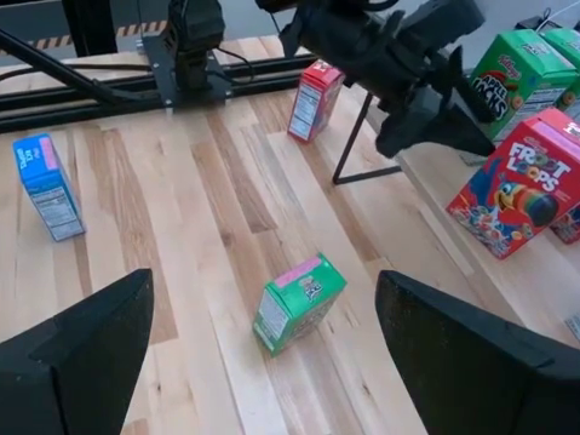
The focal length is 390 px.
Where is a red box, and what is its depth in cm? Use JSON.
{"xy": [547, 167], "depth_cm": 31.3}
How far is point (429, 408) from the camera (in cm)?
8.2
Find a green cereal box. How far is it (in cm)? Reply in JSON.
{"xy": [300, 295], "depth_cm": 37.5}
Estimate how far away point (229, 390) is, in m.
0.437
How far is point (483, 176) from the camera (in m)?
0.372
